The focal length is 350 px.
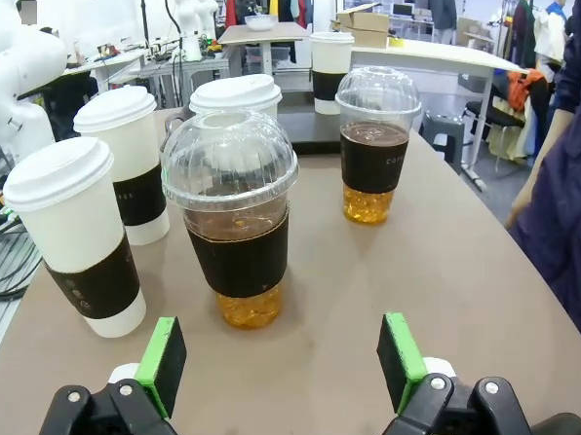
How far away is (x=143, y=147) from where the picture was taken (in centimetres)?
32.7

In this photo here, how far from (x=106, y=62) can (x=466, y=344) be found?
90.15 inches

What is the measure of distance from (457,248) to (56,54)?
2.644 feet

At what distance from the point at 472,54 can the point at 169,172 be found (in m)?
2.262

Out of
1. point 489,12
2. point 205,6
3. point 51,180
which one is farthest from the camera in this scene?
point 489,12

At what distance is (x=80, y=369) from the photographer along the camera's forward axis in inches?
9.81

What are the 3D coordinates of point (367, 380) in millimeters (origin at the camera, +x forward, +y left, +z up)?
(250, -60, -127)

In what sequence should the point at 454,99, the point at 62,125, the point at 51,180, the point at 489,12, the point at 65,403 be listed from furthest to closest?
1. the point at 489,12
2. the point at 454,99
3. the point at 62,125
4. the point at 51,180
5. the point at 65,403

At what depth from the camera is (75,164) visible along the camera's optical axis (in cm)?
19.3

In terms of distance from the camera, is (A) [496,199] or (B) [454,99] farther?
(B) [454,99]

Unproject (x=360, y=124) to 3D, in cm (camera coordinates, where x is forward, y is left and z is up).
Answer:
(33.3, -6.8, 9.1)

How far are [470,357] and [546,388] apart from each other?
82 mm

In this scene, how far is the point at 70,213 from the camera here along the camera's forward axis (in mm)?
198

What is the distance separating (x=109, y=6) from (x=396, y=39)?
74.85 inches

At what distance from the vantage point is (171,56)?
215.1 cm

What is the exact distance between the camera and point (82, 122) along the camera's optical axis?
0.289 m

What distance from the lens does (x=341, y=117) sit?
351mm

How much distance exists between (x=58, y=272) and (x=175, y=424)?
5.64 inches

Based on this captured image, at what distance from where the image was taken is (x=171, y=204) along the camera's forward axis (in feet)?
1.498

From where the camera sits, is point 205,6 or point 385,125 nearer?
point 385,125

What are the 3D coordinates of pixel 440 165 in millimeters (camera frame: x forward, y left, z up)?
(542, -246, 86)

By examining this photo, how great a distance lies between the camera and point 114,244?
241 mm

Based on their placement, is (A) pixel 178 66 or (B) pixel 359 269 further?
(A) pixel 178 66
